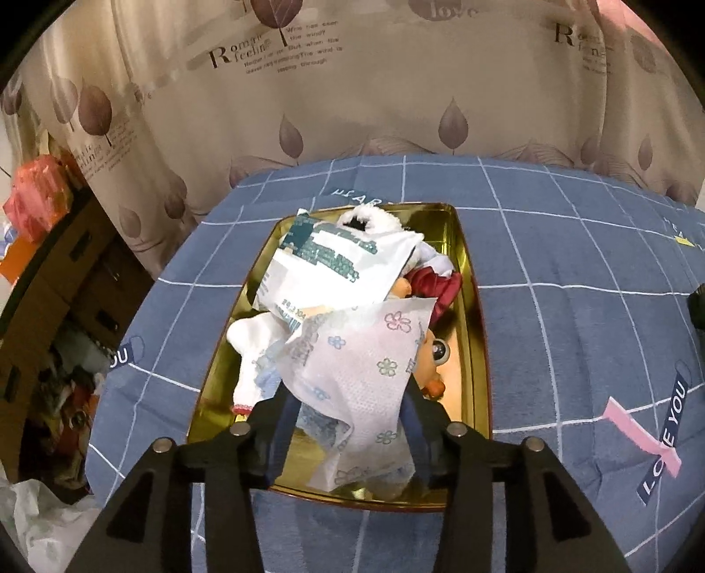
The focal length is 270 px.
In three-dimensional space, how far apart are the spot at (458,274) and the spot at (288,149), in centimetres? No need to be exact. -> 41 centimetres
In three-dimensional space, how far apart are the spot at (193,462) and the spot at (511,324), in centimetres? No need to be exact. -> 22 centimetres
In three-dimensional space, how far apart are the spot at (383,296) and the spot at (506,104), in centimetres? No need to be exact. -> 42 centimetres
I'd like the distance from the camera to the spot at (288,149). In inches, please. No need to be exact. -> 17 inches
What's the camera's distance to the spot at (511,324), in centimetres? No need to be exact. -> 19 centimetres
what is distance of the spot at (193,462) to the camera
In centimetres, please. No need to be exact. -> 6 centimetres
